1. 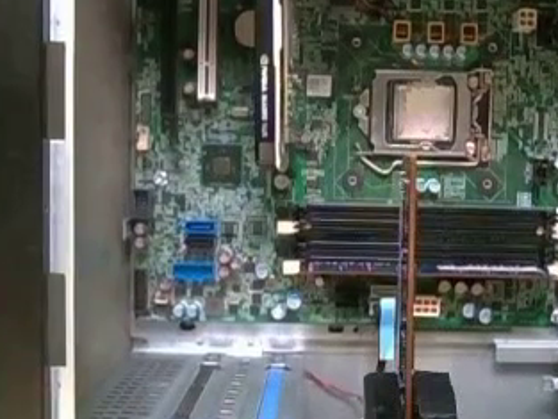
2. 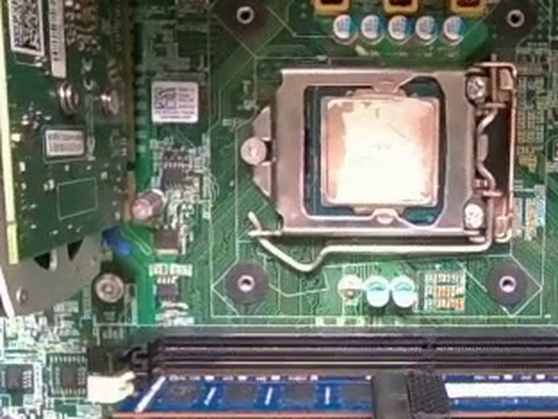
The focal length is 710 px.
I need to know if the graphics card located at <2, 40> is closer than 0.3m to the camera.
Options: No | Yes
Yes

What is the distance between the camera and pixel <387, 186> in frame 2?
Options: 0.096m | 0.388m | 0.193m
0.193m

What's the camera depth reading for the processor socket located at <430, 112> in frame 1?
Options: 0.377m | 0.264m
0.377m

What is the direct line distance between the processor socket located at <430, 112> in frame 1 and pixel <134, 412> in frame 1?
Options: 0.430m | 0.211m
0.211m

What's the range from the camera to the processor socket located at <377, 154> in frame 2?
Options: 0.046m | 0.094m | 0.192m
0.192m

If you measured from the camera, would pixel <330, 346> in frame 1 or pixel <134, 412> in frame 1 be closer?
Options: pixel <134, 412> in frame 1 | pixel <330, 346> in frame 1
pixel <134, 412> in frame 1

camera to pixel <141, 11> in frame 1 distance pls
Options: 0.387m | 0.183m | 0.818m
0.387m

